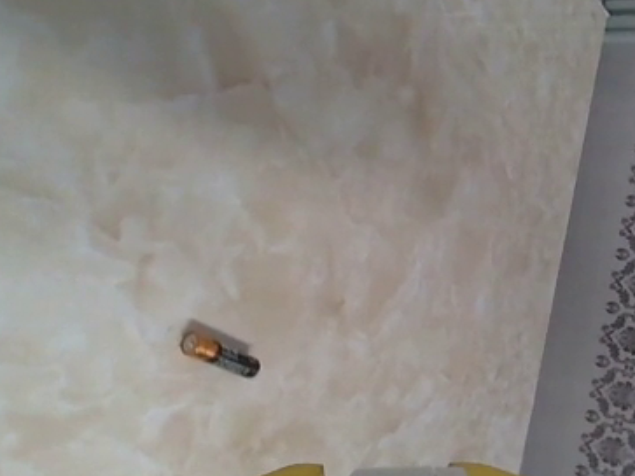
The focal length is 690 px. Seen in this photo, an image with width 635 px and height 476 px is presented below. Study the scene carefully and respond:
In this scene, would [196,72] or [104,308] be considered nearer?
[104,308]

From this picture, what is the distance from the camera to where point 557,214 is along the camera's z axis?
0.65 m

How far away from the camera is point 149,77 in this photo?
0.26 metres

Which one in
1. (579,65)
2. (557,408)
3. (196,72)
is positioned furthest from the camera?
(557,408)

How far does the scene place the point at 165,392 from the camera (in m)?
0.28

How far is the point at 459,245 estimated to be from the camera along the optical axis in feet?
1.60

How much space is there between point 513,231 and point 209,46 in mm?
362

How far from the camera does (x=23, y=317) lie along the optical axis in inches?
9.17

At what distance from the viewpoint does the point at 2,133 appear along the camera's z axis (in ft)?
0.72

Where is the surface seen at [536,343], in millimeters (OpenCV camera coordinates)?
(214, 103, 655)

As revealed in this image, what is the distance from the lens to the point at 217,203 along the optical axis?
295mm

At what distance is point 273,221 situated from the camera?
32.4 cm

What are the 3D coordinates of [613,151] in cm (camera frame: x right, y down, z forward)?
(33.2, -9.8, 74.7)

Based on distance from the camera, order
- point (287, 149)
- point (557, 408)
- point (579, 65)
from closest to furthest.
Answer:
point (287, 149) < point (579, 65) < point (557, 408)

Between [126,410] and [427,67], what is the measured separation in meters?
0.27

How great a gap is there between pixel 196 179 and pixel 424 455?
29.9 centimetres

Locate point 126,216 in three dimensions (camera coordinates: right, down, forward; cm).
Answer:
(-6.9, -0.8, 26.0)

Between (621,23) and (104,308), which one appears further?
(621,23)

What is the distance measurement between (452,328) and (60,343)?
0.31 metres

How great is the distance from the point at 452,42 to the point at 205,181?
22.6 centimetres

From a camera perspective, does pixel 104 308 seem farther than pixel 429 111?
No

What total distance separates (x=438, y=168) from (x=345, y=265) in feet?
0.37

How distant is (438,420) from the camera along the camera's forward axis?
499mm
